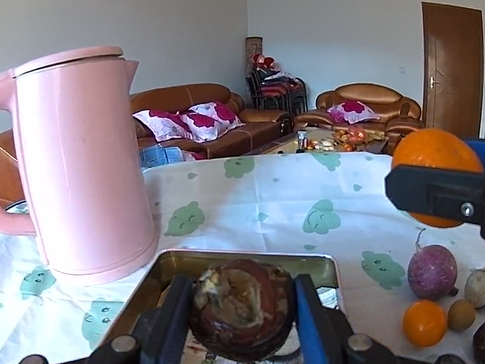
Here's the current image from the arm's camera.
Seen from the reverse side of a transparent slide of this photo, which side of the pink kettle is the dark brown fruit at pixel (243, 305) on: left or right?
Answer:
left
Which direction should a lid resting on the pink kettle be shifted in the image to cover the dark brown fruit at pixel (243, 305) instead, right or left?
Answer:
right
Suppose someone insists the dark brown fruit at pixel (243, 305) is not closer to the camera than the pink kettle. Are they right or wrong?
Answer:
wrong
